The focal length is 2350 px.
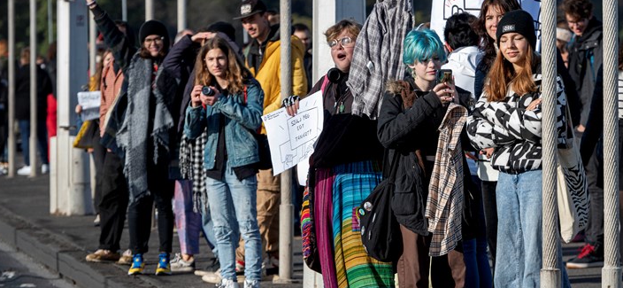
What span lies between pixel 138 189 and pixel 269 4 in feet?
177

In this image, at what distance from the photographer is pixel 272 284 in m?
15.8

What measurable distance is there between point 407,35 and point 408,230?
0.93m

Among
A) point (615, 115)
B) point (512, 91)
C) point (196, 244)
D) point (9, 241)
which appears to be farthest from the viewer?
point (9, 241)

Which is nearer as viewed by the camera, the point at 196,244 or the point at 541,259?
the point at 541,259

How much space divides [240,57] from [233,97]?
71 cm

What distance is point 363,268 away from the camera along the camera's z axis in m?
11.5

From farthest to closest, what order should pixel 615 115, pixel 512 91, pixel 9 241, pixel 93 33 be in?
pixel 93 33
pixel 9 241
pixel 512 91
pixel 615 115

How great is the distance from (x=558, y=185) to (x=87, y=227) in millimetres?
12143

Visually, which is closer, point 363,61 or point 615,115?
point 615,115

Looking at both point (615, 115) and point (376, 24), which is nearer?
point (615, 115)

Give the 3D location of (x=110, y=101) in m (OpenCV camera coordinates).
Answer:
(-1.54, -0.32, 17.98)

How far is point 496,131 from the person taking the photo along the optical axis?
10.7 metres

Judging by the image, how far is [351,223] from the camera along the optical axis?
38.0ft

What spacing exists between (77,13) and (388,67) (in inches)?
493

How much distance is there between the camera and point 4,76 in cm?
4602

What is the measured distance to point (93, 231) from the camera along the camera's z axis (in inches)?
841

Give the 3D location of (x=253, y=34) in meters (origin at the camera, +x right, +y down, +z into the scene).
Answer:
(-0.41, -0.77, 16.52)

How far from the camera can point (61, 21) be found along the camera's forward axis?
2393cm

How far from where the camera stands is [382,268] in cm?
1157

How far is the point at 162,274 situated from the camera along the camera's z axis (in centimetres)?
1656

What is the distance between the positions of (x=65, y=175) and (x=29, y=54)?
13.3m

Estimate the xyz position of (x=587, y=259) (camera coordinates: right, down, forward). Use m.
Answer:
(1.98, 0.83, 16.89)
